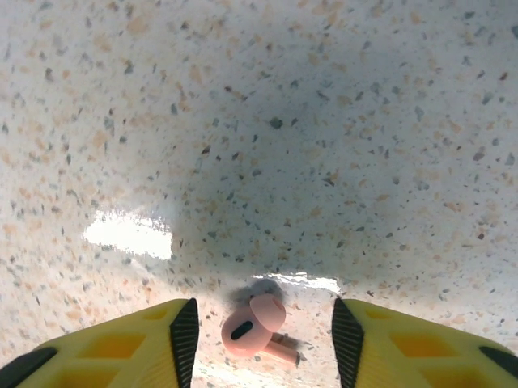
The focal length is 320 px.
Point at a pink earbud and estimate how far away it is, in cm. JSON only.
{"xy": [247, 330], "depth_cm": 10.1}
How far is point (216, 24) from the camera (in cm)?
8.8
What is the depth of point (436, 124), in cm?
9.4
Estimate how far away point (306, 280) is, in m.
0.110
